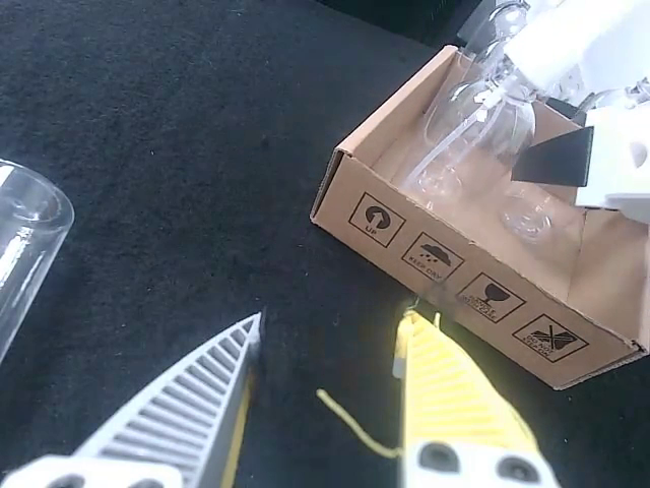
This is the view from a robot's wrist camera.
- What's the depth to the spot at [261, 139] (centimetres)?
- The spot at [261, 139] lies at roughly 26.1 cm from the camera.
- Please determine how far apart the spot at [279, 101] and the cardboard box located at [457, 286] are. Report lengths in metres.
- Going straight from the spot at [279, 101] to the cardboard box located at [457, 286] covers 0.155 m.
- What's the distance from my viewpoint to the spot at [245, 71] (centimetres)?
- Along the camera's viewing axis, the spot at [245, 71] is 29.1 cm out.
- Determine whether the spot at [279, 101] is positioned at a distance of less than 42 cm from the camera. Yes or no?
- yes
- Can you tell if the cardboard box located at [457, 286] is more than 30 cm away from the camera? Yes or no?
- no
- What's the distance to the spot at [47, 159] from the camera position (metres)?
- From where the picture was taken, the spot at [47, 159] is about 0.214 m away.
